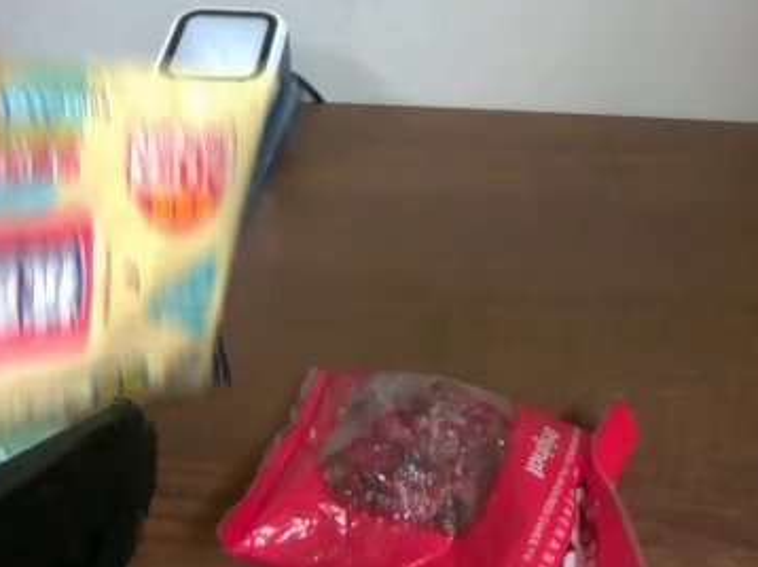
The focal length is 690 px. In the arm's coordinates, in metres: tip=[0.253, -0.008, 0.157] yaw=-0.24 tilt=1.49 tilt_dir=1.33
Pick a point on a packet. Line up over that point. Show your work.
Packet: at (424, 479)
Spot straight below the gripper: below the image
Gap right in the image ≈ -0.015 m
Gap up in the image ≈ 0.098 m
Image right, in the arm's axes = (cos(yaw), sin(yaw)) = (cos(-0.24), sin(-0.24)) = (0.971, -0.238)
Image up, in the arm's axes = (-sin(yaw), cos(yaw)) = (0.238, 0.971)
Move = gap right · image right + gap up · image up = -0.015 · (0.971, -0.238) + 0.098 · (0.238, 0.971) = (0.009, 0.099) m
New position = tip + move = (0.253, -0.008) + (0.009, 0.099) = (0.262, 0.091) m
Distance to move = √(0.009² + 0.099²) = 0.099 m
Lined up before the move (within 0.02 m)? 0.099 ≥ 0.02, so no
